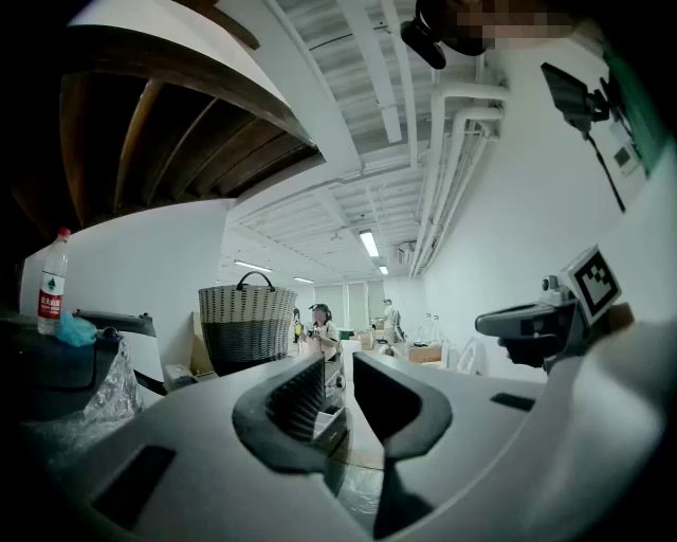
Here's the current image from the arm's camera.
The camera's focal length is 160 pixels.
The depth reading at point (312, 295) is 18.4 ft.
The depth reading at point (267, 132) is 2.6 ft.
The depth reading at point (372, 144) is 3.8 ft.
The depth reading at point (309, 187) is 5.1 ft.
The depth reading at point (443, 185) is 4.2 ft.
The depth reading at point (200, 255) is 4.4 ft.
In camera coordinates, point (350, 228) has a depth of 8.1 ft.
